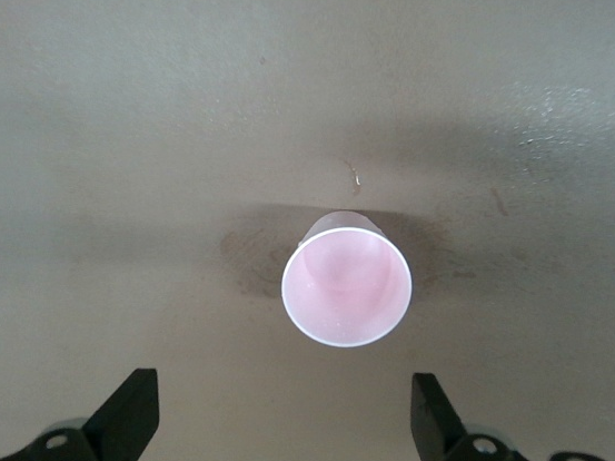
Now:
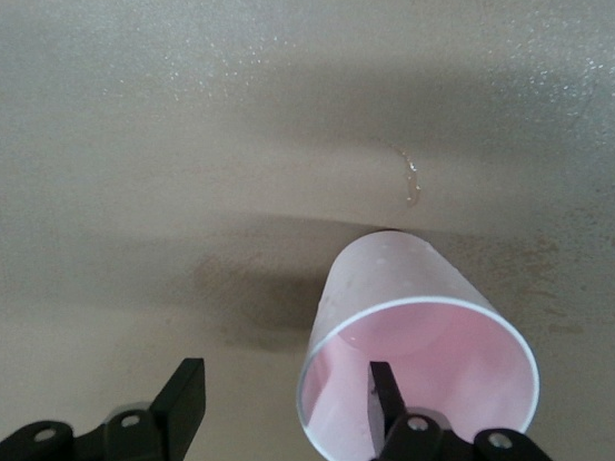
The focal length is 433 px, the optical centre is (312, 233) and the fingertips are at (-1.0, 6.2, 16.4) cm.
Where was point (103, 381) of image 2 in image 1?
[160, 323]
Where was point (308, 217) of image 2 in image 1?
[292, 204]
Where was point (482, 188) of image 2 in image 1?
[398, 182]
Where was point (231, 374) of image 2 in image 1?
[245, 316]
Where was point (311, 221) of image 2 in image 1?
[294, 207]
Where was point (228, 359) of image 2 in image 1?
[243, 304]
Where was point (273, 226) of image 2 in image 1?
[270, 211]
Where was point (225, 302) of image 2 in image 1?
[240, 263]
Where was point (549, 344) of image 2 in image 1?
[455, 286]
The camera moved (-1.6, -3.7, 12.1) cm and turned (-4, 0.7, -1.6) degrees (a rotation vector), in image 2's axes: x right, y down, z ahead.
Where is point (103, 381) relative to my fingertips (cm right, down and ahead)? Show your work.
Same point in image 1: (160, 323)
Lens distortion: small
Without the rotation = (160, 323) rotated by (4, -0.7, 1.6) degrees = (154, 288)
Parallax in y = 288 - 381 = -93 px
Pixels from centre = 288 - 233 = 55 px
Depth = (focal length · move down - pixels from centre · move ahead) / parallax = (433 · (-3.7) - 55 · 12.1) / (-93) = (-1602.1 - 665.5) / (-93) = -2267.6 / (-93) = 24.4 cm
Right of the camera = (x - centre x) · depth / focal length = (103 - 312) · 24.4 / 433 = -11.8 cm
Down from the camera = (y - centre y) · depth / focal length = (381 - 233) · 24.4 / 433 = 8.3 cm
Offset = (right, down, depth) - fingertips = (-11.8, 8.3, 24.4) - (-1.0, 6.2, 16.4) = (-10.8, 2.1, 8.0) cm
Between the fingers? no
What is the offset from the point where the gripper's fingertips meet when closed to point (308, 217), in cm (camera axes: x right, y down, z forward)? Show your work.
Same point in image 1: (292, 204)
Lens distortion: small
Without the rotation = (292, 204) rotated by (4, -0.7, 1.6) degrees = (288, 173)
Parallax in y = 173 - 217 = -44 px
Pixels from centre = 173 - 233 = -60 px
Depth = (focal length · move down - pixels from centre · move ahead) / parallax = (433 · (-3.7) - (-60) · 12.1) / (-44) = (-1602.1 - (-726)) / (-44) = -876.1 / (-44) = 19.9 cm
Right of the camera = (x - centre x) · depth / focal length = (308 - 312) · 19.9 / 433 = -0.2 cm
Down from the camera = (y - centre y) · depth / focal length = (217 - 233) · 19.9 / 433 = -0.7 cm
Offset = (right, down, depth) - fingertips = (-0.2, -0.7, 19.9) - (-1.0, 6.2, 16.4) = (0.8, -6.9, 3.5) cm
Between the fingers? no
